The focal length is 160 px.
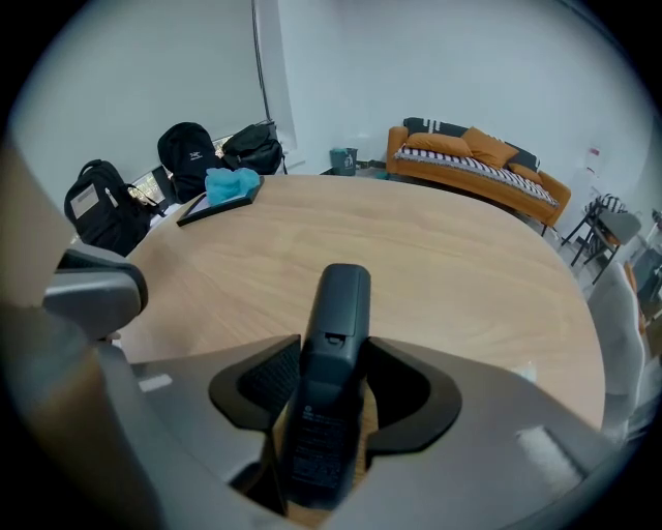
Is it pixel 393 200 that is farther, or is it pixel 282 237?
pixel 393 200

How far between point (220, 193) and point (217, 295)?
0.280m

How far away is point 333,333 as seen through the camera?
0.098 metres

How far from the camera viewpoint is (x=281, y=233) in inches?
8.21

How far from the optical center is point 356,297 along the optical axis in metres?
0.109

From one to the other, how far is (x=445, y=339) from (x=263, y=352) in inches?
5.09

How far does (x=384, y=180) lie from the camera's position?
1.024ft

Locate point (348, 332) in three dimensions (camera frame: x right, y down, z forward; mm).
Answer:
(9, 47, 98)

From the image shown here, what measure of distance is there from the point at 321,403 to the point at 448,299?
0.437 ft

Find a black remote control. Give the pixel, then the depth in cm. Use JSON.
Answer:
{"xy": [329, 384], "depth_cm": 8.3}

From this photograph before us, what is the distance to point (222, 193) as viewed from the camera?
0.298m

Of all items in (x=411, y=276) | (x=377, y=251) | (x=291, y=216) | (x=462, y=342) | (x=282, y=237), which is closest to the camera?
(x=462, y=342)

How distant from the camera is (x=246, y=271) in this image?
16.6 centimetres

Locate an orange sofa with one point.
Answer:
[476, 154]

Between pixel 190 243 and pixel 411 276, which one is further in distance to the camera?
pixel 190 243

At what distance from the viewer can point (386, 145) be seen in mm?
1591

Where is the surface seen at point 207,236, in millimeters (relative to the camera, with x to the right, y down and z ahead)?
(-223, -46, 229)

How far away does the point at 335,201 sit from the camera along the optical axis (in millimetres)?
257

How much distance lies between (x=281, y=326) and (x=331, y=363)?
55 mm
